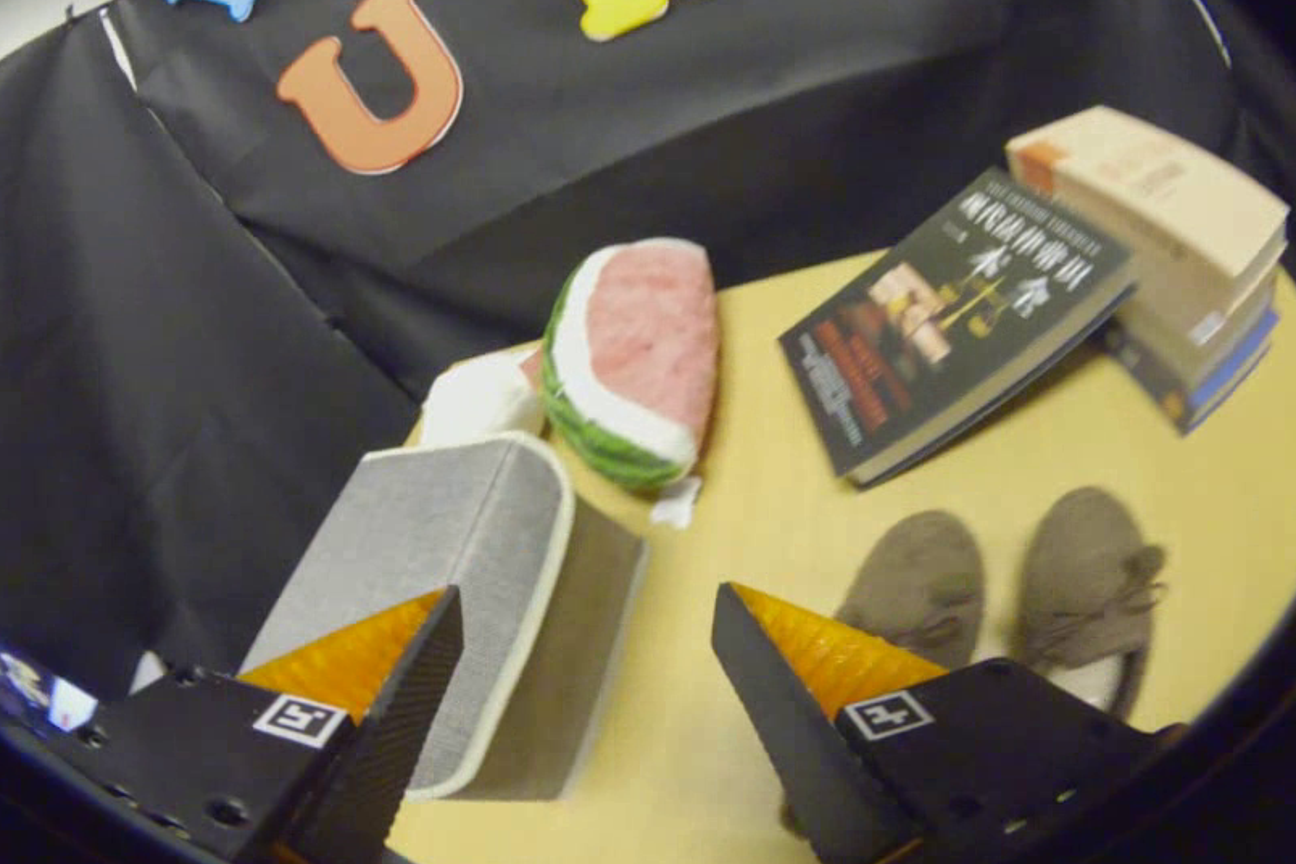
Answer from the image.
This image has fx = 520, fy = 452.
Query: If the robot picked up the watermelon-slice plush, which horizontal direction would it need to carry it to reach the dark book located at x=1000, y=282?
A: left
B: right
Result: B
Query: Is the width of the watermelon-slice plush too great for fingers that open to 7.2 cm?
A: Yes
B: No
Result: A
